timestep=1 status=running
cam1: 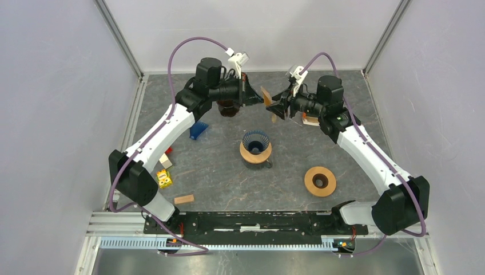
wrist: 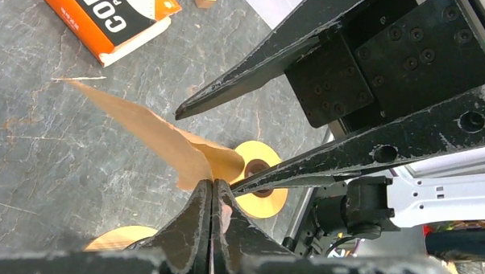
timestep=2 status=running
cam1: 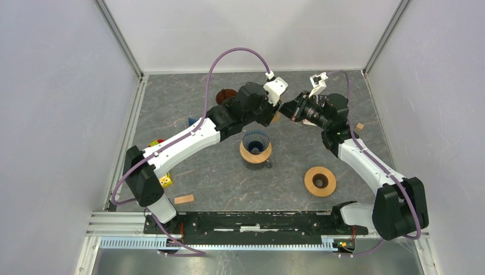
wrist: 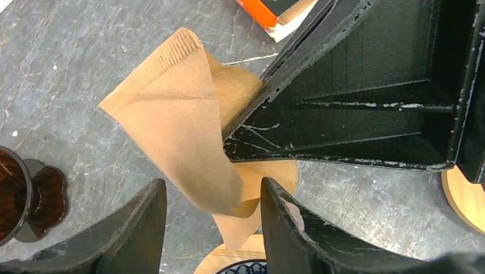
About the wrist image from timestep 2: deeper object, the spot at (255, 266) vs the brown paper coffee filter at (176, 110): the spot at (255, 266)
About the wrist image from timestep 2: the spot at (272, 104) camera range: 0.123 meters
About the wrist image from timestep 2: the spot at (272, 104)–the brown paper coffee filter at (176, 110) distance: 0.035 meters
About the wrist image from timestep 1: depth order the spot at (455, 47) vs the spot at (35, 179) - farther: the spot at (35, 179)
